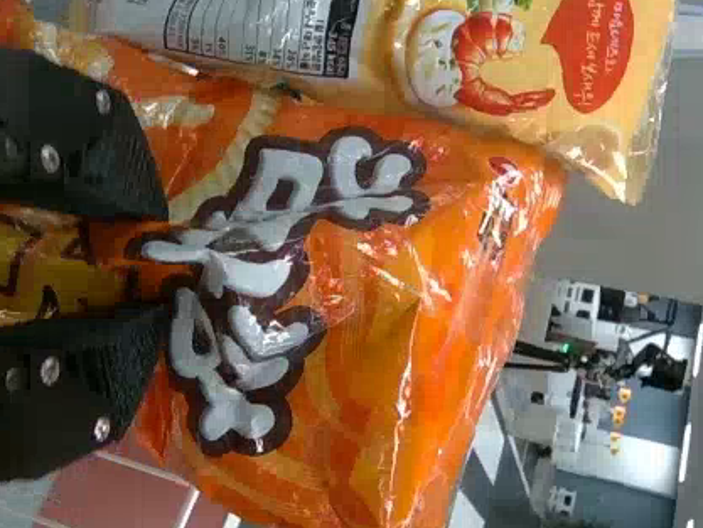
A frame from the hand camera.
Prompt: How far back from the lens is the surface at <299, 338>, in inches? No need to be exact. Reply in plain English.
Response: The camera is separated from the surface at <299, 338> by 6 in.

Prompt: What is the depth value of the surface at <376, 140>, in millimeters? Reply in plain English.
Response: The surface at <376, 140> sits 203 mm from the camera.

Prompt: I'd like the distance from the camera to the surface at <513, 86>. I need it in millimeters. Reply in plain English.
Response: Seen from the camera, the surface at <513, 86> lies at a depth of 215 mm.

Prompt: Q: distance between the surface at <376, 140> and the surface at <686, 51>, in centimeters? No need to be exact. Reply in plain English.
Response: A straight line from the surface at <376, 140> to the surface at <686, 51> would be 157 cm long.

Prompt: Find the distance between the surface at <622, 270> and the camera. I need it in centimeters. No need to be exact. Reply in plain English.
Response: In camera coordinates, the surface at <622, 270> has a depth of 199 cm.

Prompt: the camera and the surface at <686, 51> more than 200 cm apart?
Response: nope

